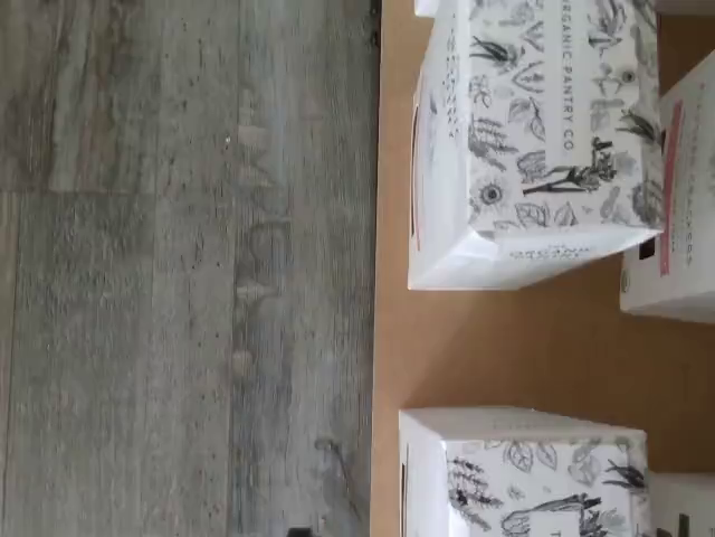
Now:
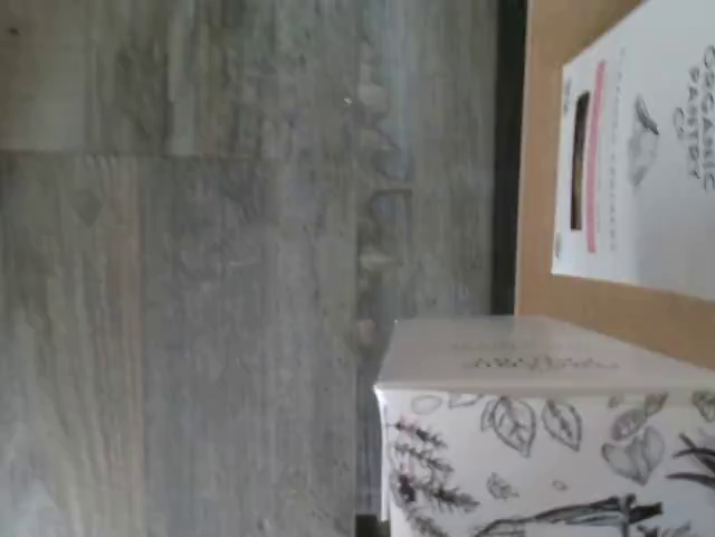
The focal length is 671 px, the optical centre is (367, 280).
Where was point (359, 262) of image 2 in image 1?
[236, 292]
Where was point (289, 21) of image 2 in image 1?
[173, 70]
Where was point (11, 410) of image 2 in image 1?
out of view
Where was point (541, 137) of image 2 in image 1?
[391, 157]
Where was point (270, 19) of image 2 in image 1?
[155, 68]
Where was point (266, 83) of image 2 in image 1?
[148, 124]
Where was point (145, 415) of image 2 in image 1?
[7, 451]
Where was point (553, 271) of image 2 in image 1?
[407, 284]
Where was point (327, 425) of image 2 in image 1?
[198, 464]
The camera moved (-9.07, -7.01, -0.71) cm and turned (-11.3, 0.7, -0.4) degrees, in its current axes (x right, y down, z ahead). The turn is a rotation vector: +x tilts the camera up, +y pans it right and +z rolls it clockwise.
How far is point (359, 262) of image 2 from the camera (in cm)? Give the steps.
Match in image 1: (236, 292)
Lens distortion: small
With the camera's turn undone = (236, 292) rotated by (11.3, -0.7, 0.4) degrees = (226, 157)
Disparity in x = 226 - 359 = -133 px
Pixels from centre = 226 - 367 = -141 px
Depth = (focal length * move right - pixels from centre * move ahead) / disparity = (671 * (-9.07) - (-141) * (-0.71)) / (-133) = (-6085.97 - 100.11) / (-133) = -6186.08 / (-133) = 46.5 cm
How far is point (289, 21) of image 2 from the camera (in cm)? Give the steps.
Match in image 1: (173, 70)
Lens distortion: small
With the camera's turn undone = (173, 70) rotated by (11.3, -0.7, 0.4) degrees = (149, -90)
Disparity in x = 149 - 289 = -140 px
Pixels from centre = 149 - 367 = -218 px
Depth = (focal length * move right - pixels from centre * move ahead) / disparity = (671 * (-9.07) - (-218) * (-0.71)) / (-140) = (-6085.97 - 154.78) / (-140) = -6240.75 / (-140) = 44.6 cm
